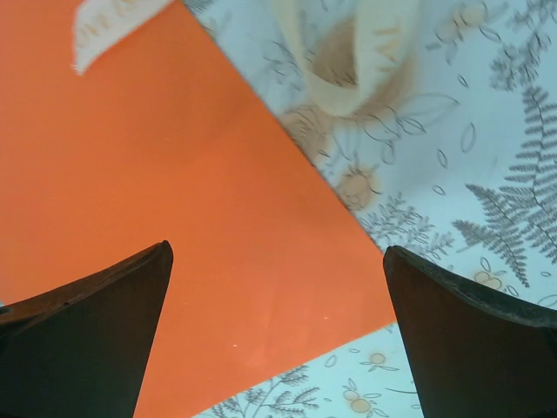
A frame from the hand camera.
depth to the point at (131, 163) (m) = 0.203
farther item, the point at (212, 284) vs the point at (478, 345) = point at (212, 284)
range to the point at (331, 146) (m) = 0.169
